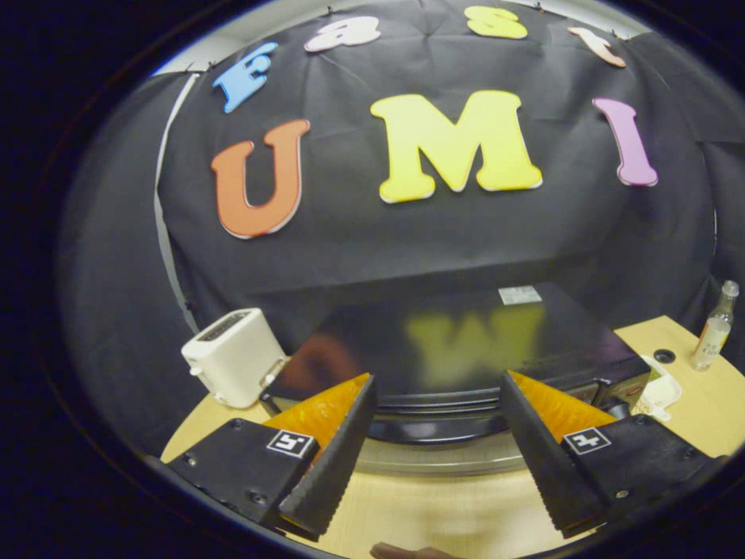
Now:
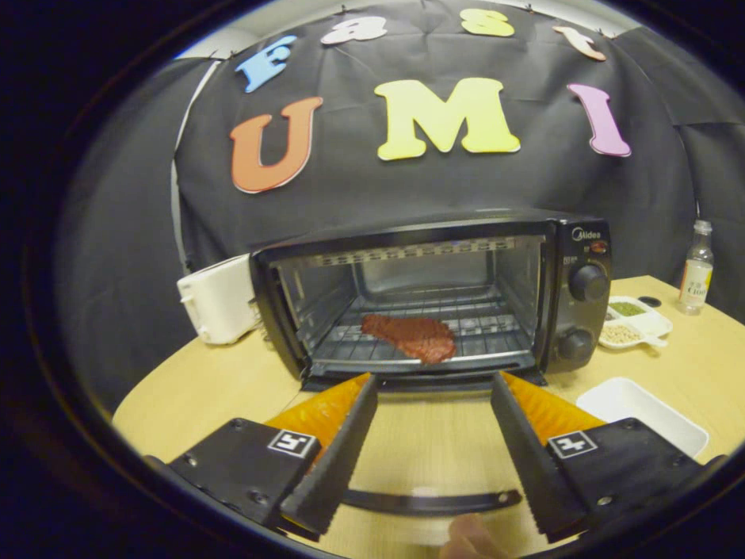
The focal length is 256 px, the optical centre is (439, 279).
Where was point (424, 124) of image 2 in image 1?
[431, 153]
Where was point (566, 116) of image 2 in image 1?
[591, 140]
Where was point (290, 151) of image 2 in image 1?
[279, 189]
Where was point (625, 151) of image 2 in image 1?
[653, 179]
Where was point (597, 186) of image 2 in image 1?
[621, 222]
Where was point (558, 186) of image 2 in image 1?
[582, 226]
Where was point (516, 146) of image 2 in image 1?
[538, 180]
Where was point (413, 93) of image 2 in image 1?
[416, 113]
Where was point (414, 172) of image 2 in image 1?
[423, 215]
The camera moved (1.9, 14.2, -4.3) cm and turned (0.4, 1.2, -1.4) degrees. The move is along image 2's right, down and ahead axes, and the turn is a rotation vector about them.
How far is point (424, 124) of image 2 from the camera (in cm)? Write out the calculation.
In image 1: (431, 153)
Lens distortion: too large to triangulate
Estimated depth ≈ 50.8 cm
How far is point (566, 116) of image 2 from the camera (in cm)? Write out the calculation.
In image 1: (591, 140)
Lens distortion: too large to triangulate
Estimated depth ≈ 49.5 cm
